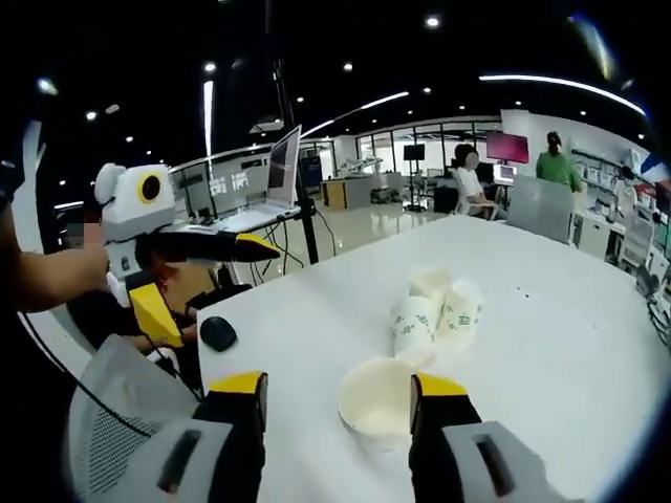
### How far off is pixel <451, 187> from whoever took this picture? In feet, please. Return JSON.
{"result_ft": 11.7}

### If I drew a straight line from pixel <253, 297> to pixel <451, 187>, how long would it be? In feet, please. Return JSON.
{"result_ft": 13.8}

### Looking at this photo, what's the depth of pixel <204, 256>? In feet, please. Return JSON.
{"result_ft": 0.6}

### Which is farther away in this picture, pixel <253, 297> or pixel <356, 357>? Return JSON.
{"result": "pixel <253, 297>"}

### How far apart are pixel <356, 357> and pixel <204, 256> in real space, point to point? In feet, please. Return JSON.
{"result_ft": 0.8}

